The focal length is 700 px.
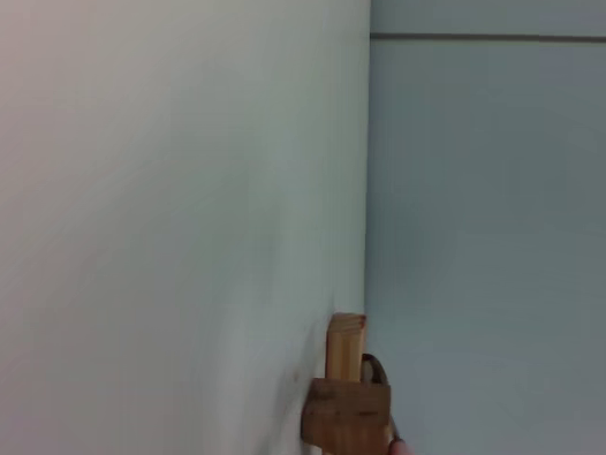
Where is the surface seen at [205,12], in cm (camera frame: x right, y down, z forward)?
(-1.6, -3.5, 11.3)

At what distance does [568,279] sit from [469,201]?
0.097 meters

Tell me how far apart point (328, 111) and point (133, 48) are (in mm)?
195

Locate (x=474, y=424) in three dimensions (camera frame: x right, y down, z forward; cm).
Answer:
(14.6, 16.8, 60.3)

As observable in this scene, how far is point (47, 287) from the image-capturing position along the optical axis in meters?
0.069

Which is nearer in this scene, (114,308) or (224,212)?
(114,308)

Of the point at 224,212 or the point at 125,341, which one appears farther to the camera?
the point at 224,212

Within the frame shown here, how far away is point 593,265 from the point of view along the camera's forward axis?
51.7cm

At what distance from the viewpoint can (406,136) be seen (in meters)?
0.497

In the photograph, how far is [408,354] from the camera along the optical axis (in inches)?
22.90

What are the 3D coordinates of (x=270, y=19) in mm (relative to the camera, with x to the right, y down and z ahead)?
(-7, -48, 160)

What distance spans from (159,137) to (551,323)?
0.502 m

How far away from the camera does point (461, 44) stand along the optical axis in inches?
18.23

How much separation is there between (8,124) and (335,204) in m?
0.262

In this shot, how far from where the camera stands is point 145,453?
99 mm

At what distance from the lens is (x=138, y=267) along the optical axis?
0.092m

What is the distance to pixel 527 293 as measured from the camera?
0.536 m

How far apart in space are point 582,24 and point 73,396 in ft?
1.467

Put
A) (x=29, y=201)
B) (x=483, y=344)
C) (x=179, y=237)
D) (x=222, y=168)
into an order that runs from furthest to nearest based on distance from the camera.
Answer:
(x=483, y=344) > (x=222, y=168) > (x=179, y=237) > (x=29, y=201)

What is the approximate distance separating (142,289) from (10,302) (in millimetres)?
31

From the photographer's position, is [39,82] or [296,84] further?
[296,84]

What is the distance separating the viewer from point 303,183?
8.73 inches

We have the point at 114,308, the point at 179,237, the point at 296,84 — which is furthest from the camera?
the point at 296,84
